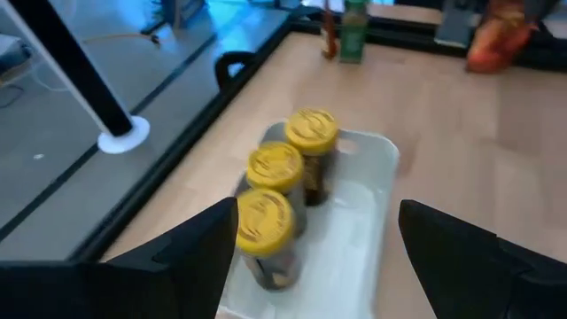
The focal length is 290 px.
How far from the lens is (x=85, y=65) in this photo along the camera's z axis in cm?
137.6

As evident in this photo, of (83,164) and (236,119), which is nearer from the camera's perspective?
(236,119)

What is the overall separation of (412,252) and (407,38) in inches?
20.95

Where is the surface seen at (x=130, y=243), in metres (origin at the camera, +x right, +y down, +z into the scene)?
(-0.177, 0.092, 0.325)

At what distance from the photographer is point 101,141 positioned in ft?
5.438

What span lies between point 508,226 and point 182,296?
35.5 centimetres

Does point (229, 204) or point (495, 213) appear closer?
point (229, 204)

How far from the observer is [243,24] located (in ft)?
8.408

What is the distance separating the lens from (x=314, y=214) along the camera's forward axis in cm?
32.5

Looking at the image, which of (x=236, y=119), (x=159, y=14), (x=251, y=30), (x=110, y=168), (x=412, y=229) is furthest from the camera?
(x=159, y=14)

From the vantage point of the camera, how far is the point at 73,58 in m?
1.328

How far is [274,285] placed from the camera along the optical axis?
0.858ft

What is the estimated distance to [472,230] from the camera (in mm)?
77

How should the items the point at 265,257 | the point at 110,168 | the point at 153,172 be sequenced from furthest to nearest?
the point at 110,168 > the point at 153,172 > the point at 265,257

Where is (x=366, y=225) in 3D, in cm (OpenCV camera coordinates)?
(8.7, 6.9, 31.2)

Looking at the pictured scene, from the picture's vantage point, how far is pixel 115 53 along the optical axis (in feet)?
7.854

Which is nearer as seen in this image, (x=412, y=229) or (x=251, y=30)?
(x=412, y=229)

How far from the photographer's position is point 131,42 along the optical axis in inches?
98.38

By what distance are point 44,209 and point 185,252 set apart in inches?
71.89

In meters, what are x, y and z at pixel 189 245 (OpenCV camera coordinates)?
(-0.023, 0.020, 0.068)

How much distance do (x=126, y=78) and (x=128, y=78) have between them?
2.2 cm

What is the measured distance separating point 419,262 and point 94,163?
1.879 m

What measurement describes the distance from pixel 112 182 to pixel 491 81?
5.372 ft
